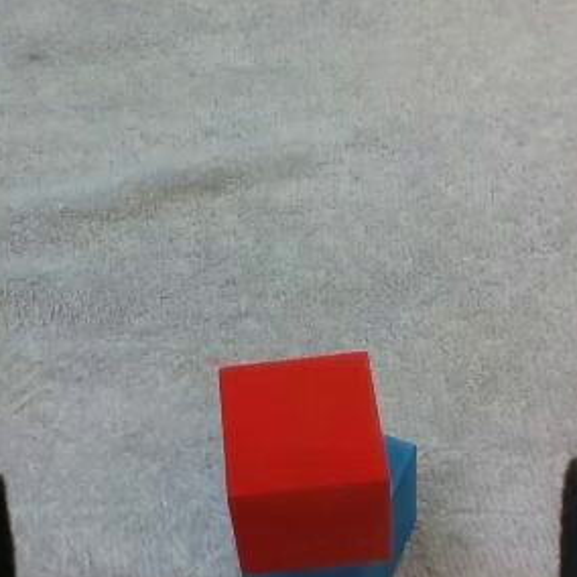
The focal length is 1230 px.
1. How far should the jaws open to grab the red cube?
38 millimetres.
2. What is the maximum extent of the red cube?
53 millimetres.
